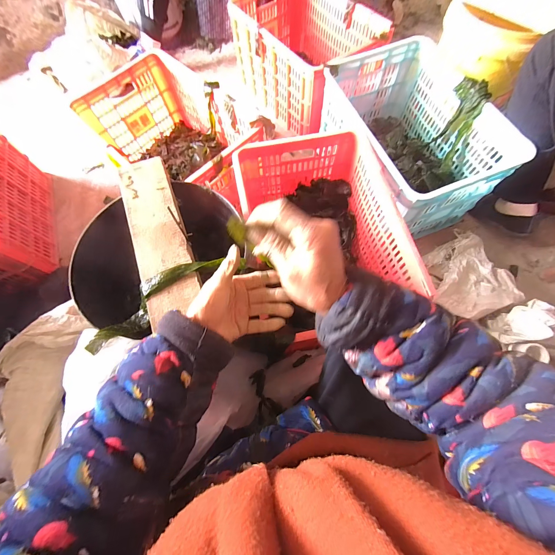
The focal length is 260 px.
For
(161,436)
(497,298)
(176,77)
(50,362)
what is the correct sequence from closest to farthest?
(161,436)
(50,362)
(497,298)
(176,77)

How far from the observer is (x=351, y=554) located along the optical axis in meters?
0.142

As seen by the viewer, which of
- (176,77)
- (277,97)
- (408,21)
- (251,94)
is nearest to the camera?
(176,77)

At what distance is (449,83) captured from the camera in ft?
2.610

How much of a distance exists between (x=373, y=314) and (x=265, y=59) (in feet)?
3.650

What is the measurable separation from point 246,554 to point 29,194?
1214 mm

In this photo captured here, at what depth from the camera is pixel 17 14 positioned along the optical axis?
119.7cm

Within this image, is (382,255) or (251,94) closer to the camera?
(382,255)

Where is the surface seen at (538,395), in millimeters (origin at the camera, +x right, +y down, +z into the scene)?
(217, 98, 218)

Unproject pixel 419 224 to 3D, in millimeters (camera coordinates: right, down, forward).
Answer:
(438, -164, 807)

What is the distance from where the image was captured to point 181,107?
100.8cm

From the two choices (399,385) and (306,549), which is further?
(399,385)

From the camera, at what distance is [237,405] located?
45.6cm

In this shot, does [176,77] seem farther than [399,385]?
Yes

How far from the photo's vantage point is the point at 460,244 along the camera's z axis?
32.52 inches

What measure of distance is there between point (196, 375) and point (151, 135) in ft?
3.502

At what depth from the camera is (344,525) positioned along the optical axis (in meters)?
0.152

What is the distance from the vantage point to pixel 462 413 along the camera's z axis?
233 mm

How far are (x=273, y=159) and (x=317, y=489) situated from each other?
2.389 feet

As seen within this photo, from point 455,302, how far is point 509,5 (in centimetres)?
82.3

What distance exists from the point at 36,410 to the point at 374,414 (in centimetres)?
60.8

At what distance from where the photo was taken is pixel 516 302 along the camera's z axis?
25.55 inches

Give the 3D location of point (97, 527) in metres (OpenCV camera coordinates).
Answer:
(-0.141, 0.196, 0.205)
